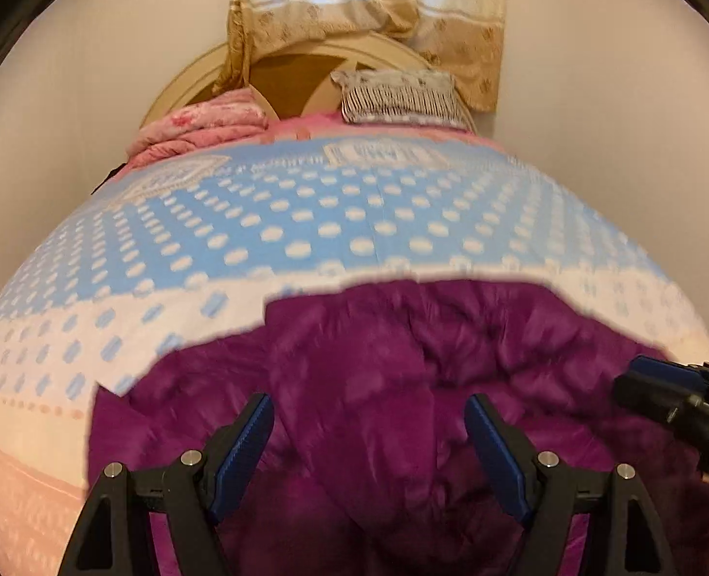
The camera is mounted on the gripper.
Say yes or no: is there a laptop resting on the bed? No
Which has more distance from the camera: the pink folded quilt at (204, 122) or the striped pillow at (399, 98)? Format: JSON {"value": "striped pillow"}
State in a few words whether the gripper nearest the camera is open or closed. Open
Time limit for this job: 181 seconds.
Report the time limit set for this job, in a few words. 181 seconds
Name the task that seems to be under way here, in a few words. Handling or folding purple fabric on a bed
Determine whether the spot at (263, 489) is located at a distance greater than 0.27 m from the camera. Format: JSON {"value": false}
